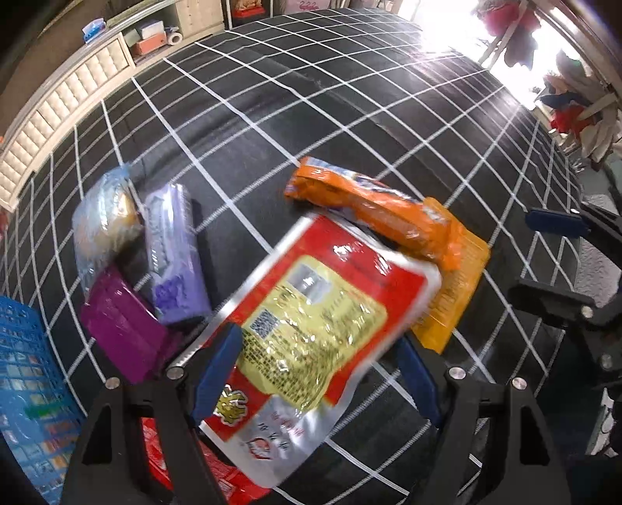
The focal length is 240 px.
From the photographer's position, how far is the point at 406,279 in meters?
0.110

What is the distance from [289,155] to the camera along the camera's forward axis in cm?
14.3

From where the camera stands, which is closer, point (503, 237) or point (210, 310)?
point (210, 310)

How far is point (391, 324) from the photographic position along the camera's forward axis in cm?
10.6

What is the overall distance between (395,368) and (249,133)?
17.5cm

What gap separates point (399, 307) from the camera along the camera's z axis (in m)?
0.107

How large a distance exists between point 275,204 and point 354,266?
0.057m

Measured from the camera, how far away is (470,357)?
0.120m

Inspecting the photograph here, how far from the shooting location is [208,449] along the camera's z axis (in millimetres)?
92

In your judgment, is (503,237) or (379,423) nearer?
(379,423)

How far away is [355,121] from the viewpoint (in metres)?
0.157

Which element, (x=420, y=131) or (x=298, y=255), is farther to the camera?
(x=420, y=131)

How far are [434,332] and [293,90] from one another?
20.7 centimetres

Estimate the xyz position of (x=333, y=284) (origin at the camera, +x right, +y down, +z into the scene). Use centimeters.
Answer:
(0.9, 1.2, 11.5)

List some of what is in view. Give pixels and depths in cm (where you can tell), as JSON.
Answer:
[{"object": "lilac pack", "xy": [175, 264], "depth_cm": 10.1}, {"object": "red pouch", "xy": [311, 322], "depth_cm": 10.9}, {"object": "orange bar", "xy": [369, 211], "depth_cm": 11.5}, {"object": "small red sachet", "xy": [224, 475]}, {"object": "yellow pouch", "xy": [455, 295], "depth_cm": 12.4}, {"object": "blue basket", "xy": [27, 388]}]

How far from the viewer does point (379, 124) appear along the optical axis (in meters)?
0.159

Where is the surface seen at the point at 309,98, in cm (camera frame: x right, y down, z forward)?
(-0.4, -13.1, 16.0)

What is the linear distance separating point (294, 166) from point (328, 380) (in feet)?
0.406
